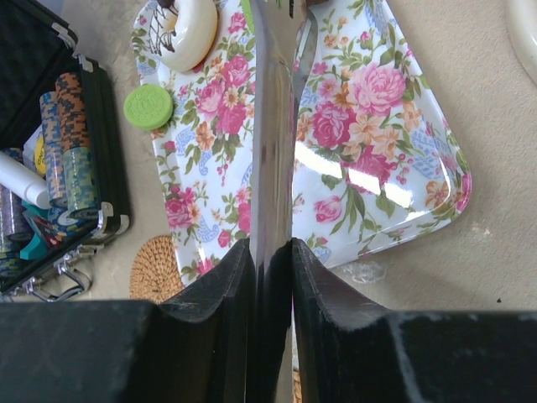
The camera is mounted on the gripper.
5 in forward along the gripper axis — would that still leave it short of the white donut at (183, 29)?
yes
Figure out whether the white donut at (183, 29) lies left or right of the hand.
Hmm, left.
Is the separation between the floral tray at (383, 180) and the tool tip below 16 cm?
yes
